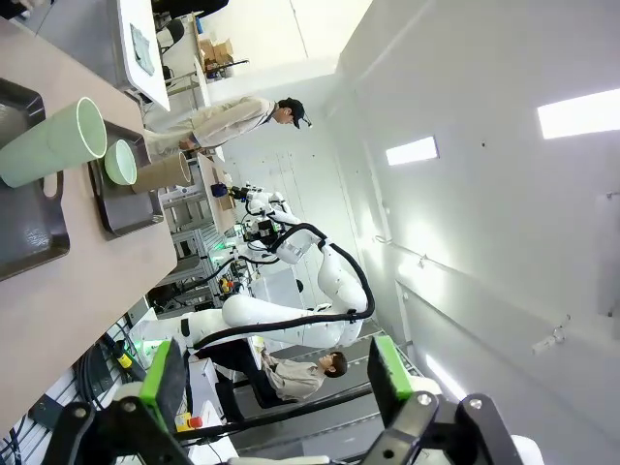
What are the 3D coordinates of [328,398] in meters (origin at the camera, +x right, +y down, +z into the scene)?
(0.058, 0.348, 0.717)

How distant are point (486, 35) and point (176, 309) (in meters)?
2.897

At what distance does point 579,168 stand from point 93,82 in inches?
77.16

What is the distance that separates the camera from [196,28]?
352.2 cm

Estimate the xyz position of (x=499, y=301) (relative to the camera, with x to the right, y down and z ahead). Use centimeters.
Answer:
(141.8, 44.7, 224.1)

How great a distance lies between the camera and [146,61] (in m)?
1.277

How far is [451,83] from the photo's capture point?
7.113 feet

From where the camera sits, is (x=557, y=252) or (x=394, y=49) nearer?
(x=557, y=252)

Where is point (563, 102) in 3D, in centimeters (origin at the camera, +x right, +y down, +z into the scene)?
(125.7, -66.3, 127.2)

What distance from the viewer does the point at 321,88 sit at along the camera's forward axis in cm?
452.0

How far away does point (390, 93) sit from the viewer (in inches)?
124.22

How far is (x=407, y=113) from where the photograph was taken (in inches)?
116.91

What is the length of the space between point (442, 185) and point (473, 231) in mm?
496

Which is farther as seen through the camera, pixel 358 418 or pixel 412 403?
pixel 358 418

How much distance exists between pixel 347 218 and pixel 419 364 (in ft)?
8.388

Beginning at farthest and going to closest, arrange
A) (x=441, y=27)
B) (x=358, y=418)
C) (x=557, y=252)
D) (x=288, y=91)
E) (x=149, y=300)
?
(x=288, y=91) > (x=358, y=418) > (x=149, y=300) > (x=441, y=27) > (x=557, y=252)

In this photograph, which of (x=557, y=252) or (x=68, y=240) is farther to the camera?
(x=557, y=252)

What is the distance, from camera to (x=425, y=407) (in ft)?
0.296

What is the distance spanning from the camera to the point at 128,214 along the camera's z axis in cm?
83.5

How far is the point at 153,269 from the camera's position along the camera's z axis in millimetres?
926

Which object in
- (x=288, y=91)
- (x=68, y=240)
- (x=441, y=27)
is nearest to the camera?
(x=68, y=240)

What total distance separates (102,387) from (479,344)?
2.782 m

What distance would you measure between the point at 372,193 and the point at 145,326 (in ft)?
12.411
